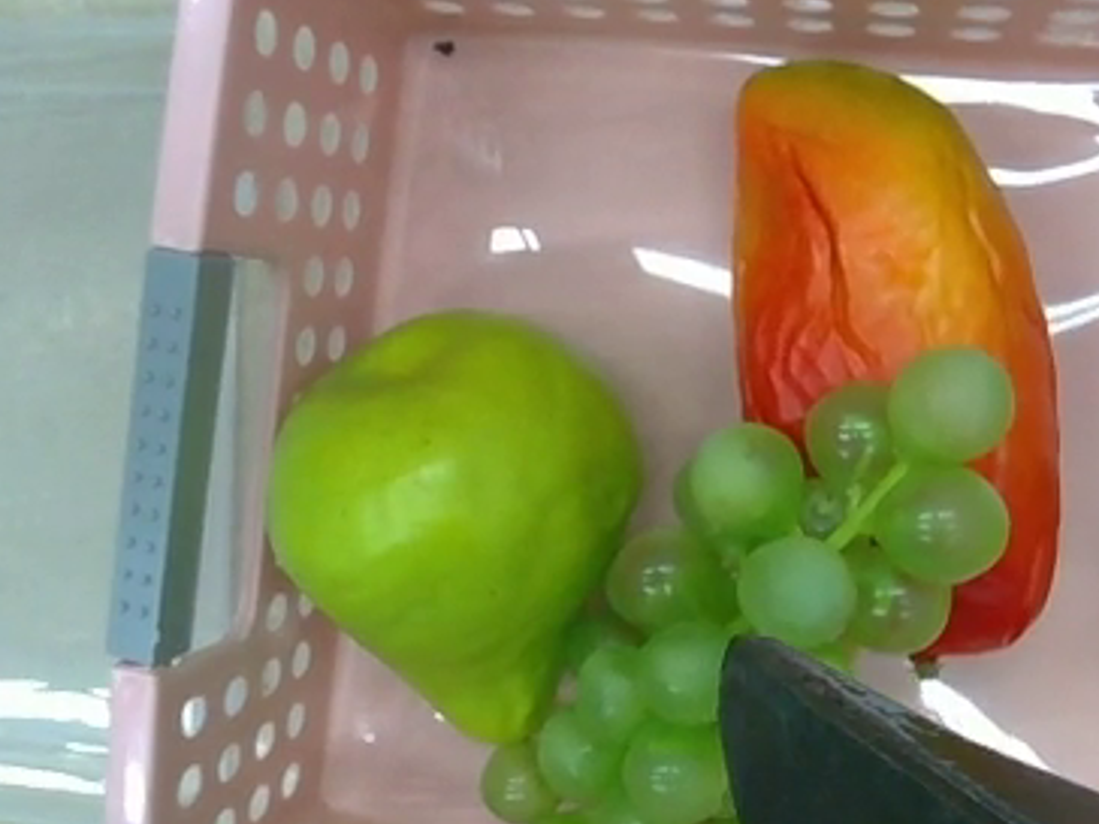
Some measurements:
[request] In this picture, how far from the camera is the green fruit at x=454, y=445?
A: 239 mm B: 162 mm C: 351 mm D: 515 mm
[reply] A
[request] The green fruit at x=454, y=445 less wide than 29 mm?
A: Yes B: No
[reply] B
